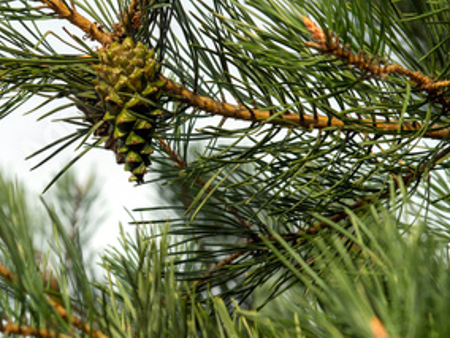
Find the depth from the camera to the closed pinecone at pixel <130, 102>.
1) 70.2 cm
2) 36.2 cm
2)
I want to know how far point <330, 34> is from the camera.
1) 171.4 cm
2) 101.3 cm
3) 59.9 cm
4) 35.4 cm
4)
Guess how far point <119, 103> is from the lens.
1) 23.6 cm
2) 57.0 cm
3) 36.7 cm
3)
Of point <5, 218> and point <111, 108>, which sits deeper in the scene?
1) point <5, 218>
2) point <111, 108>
2)
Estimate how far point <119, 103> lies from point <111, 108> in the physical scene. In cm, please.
0.4 cm
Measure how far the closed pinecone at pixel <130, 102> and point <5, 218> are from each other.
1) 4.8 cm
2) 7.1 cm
2)
